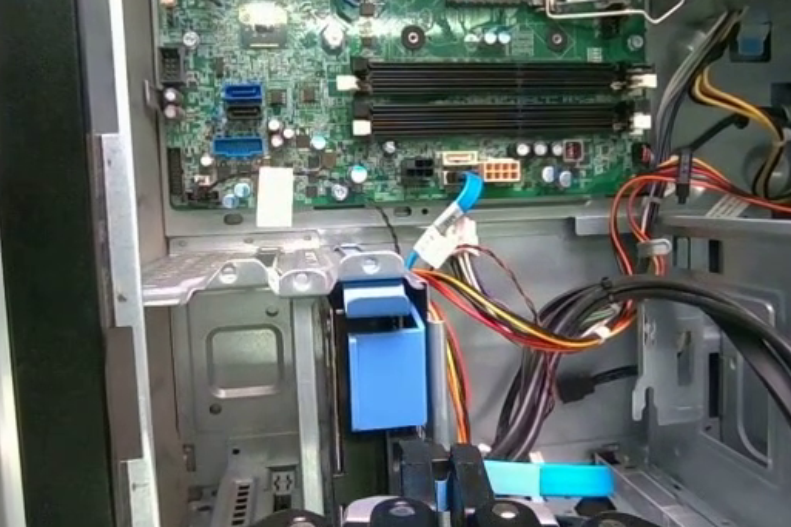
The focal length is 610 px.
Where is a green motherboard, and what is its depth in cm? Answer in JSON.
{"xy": [352, 26], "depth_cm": 29.7}
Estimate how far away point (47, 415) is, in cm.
13.5
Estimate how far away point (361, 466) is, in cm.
16.9
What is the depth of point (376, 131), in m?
0.295
